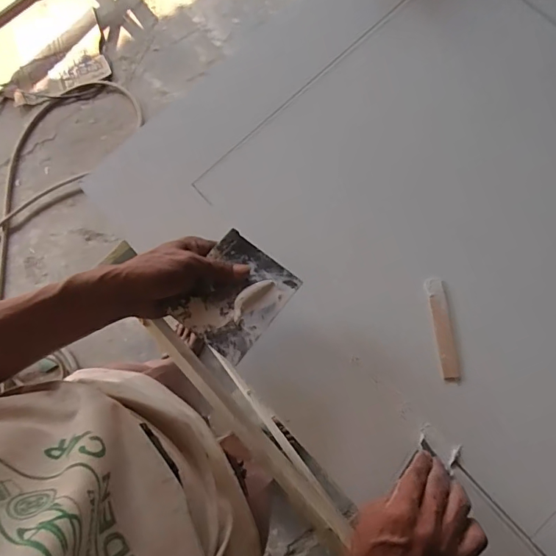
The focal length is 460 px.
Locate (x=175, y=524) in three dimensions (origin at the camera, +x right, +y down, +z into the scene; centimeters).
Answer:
(-8.0, 19.3, 36.2)

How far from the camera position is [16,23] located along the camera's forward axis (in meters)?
1.621

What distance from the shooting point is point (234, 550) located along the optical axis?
487 millimetres

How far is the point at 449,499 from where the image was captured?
42.7 cm

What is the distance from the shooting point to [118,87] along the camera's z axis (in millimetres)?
1612

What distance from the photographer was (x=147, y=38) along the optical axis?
5.317ft

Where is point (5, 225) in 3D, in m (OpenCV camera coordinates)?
(-0.878, -0.169, 1.492)

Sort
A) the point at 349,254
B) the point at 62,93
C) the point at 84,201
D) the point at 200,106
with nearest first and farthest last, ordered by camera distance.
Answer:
1. the point at 200,106
2. the point at 349,254
3. the point at 84,201
4. the point at 62,93

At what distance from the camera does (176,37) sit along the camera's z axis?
158.2cm

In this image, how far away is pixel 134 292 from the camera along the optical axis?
45.2 cm

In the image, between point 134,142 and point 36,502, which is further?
point 134,142

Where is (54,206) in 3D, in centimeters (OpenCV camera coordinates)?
(-71.7, -23.0, 148.6)

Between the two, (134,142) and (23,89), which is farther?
(23,89)

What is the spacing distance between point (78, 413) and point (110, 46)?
1603 mm

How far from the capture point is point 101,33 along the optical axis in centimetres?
163.8

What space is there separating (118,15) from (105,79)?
294mm

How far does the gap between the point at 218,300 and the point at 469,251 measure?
40.2cm

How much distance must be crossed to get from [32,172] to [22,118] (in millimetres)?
220

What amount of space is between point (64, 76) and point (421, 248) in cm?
149.3

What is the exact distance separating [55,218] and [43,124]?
0.351 m

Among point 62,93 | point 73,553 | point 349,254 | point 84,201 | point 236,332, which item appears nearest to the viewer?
point 73,553

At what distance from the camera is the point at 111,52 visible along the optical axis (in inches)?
64.03

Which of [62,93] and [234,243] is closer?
[234,243]
